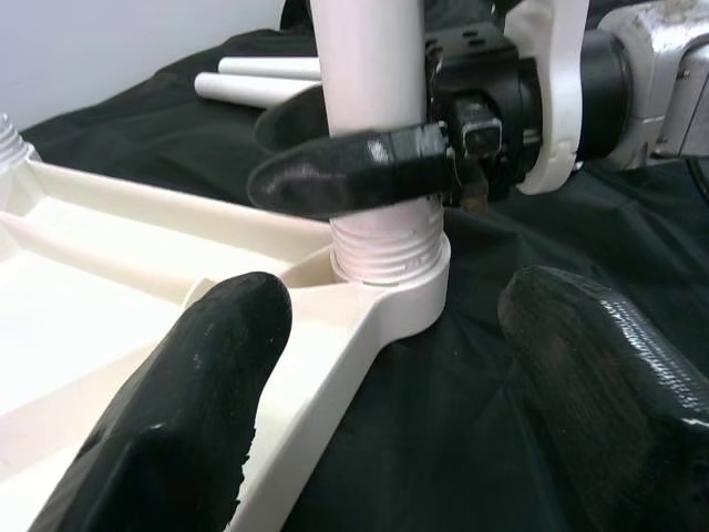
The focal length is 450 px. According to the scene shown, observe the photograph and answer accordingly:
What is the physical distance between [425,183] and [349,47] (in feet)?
0.17

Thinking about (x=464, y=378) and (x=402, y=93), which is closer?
(x=402, y=93)

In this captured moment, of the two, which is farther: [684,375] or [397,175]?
[397,175]

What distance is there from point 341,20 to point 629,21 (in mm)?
100

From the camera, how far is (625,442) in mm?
62

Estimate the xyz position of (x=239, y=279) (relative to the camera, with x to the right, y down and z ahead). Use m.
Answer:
(-0.024, 0.003, 0.090)

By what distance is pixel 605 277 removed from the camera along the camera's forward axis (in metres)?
0.24

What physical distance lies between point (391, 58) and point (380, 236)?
7.2 centimetres

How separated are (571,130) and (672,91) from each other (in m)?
0.04

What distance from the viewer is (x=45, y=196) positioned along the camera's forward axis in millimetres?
351

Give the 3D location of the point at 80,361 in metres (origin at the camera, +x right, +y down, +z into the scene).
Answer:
(-0.152, 0.054, 0.243)

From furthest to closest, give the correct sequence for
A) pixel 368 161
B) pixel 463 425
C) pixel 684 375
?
pixel 463 425
pixel 368 161
pixel 684 375

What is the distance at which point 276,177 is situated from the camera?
154 millimetres

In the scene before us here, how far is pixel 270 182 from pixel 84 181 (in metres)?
0.23

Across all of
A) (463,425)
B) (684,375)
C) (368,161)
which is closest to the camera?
(684,375)

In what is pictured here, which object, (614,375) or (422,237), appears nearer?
(614,375)

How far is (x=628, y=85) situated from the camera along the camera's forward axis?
15.6 centimetres

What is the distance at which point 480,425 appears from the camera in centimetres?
20.3

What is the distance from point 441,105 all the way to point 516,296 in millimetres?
89

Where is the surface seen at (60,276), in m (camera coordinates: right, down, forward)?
(-0.194, 0.009, 0.289)

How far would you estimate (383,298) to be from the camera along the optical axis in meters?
0.21

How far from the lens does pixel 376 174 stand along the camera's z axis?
15.0cm

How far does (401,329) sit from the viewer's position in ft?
0.73
